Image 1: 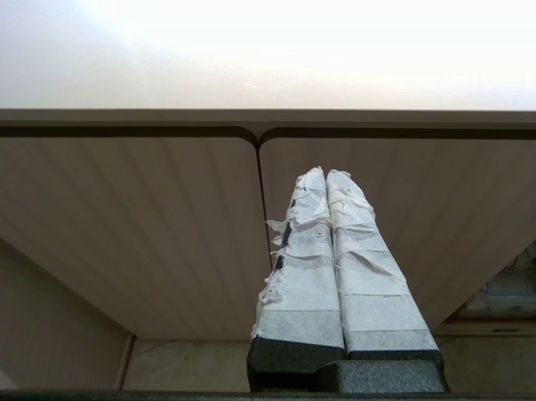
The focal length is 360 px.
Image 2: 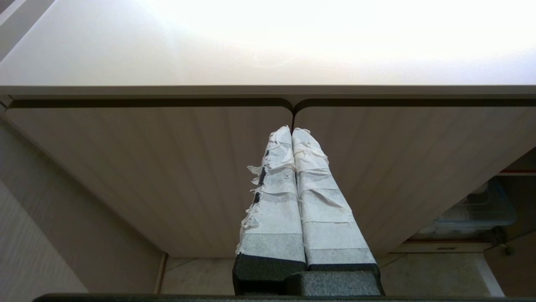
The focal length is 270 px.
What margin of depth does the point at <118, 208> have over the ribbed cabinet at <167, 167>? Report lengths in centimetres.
17.4 cm
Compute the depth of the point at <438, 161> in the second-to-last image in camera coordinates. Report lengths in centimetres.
39.3 cm
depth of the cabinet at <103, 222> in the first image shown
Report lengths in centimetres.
54.2 cm
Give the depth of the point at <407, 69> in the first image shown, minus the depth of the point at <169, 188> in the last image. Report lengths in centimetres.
-20.1 cm
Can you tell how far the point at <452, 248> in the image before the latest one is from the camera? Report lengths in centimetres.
55.8 cm
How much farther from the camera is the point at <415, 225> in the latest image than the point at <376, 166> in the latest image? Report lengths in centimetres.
26.3 cm
